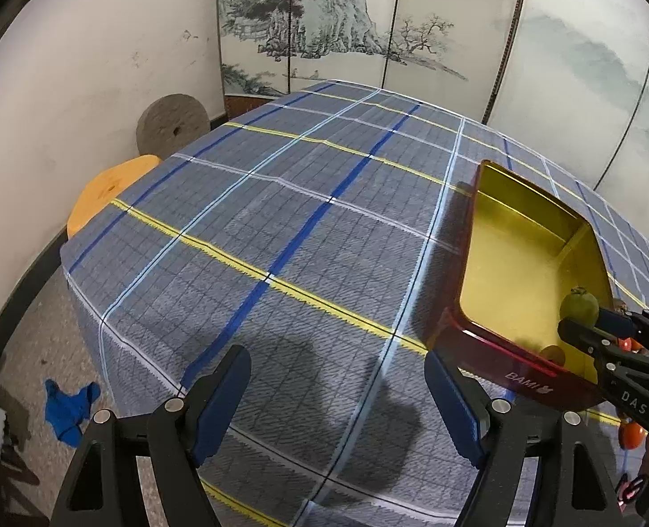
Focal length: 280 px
Quick check: how far is the worktop @ (291, 223) from the round orange stool @ (106, 192)? Round it. -> 63 cm
Of the worktop @ (291, 223) and point (447, 326), which is a longer way from the camera? -> The worktop @ (291, 223)
Tell me how far into the scene the round orange stool @ (106, 192) sits, measured from the camera. Round it. -> 53 cm
Which is nearer to the camera, would you say: the grey stone disc @ (172, 123) or point (216, 329)? -> Point (216, 329)
dist the grey stone disc @ (172, 123) to point (216, 329)? Round it. -> 148 cm
Which is nearer in depth, point (144, 410) or point (279, 118)? -> Point (144, 410)
Check: point (332, 324) nearer than 14 cm to camera? Reply YES or NO. -> NO
